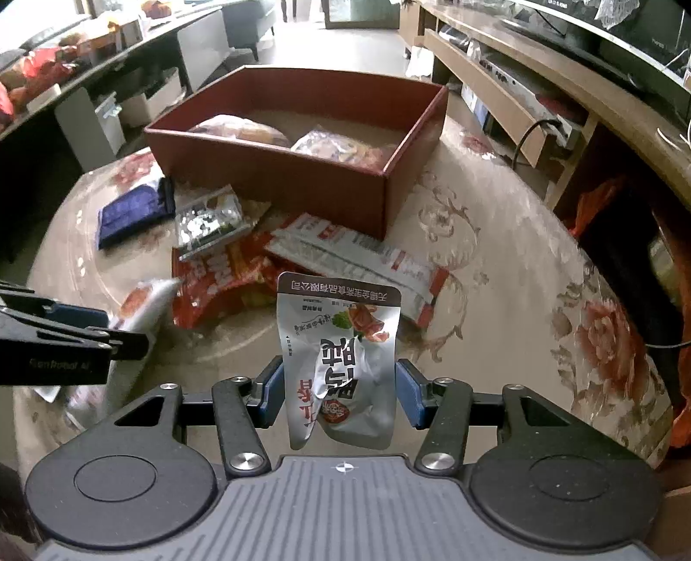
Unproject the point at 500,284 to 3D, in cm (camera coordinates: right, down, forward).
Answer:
(11.8, 0.3, 22.7)

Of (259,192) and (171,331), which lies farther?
(259,192)

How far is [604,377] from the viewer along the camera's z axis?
0.586 feet

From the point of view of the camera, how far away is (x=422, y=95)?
299mm

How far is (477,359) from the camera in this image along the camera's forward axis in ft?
0.65

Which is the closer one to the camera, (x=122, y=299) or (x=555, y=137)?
(x=122, y=299)

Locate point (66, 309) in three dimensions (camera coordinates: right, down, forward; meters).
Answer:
(-0.189, 0.017, 0.158)

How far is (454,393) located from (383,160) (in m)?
0.24

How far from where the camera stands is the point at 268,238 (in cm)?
23.4

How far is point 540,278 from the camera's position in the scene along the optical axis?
0.23m

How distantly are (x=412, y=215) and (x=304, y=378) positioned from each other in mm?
187

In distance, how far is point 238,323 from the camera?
0.716 feet

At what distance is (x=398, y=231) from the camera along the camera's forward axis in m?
0.26

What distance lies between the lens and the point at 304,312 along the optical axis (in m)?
0.14

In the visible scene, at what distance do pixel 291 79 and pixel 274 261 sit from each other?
27.3 centimetres

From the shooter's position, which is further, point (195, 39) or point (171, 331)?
point (195, 39)

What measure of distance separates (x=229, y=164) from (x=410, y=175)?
15.6cm
